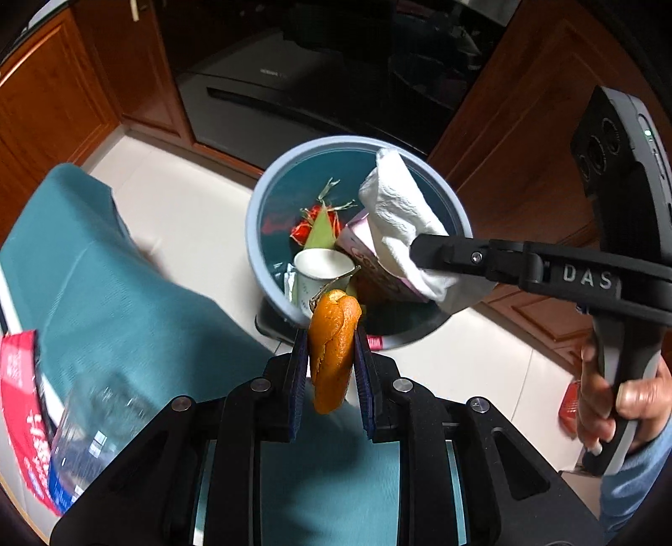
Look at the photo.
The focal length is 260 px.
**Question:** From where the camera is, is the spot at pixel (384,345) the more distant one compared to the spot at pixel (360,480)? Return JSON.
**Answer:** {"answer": true}

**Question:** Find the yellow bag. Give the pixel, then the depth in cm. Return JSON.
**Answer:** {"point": null, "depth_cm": null}

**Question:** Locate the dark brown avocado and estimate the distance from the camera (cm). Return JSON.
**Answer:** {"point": null, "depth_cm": null}

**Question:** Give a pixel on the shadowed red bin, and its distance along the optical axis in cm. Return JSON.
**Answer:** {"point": null, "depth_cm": null}

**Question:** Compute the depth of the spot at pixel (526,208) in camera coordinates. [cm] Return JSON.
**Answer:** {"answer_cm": 32}

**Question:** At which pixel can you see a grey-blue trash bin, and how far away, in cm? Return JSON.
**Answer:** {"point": [252, 219], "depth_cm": 22}

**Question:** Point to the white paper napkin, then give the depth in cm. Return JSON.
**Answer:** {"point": [399, 210], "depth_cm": 12}

